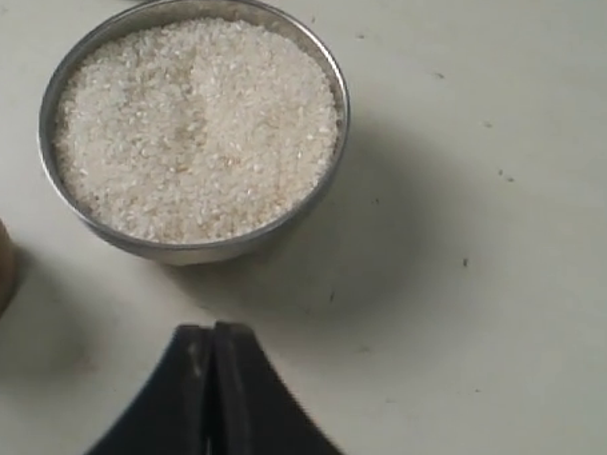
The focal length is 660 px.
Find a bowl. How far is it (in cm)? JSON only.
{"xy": [207, 6], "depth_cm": 32.6}
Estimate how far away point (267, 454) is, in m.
0.075
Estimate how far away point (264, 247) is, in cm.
32.5
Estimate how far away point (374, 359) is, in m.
0.296
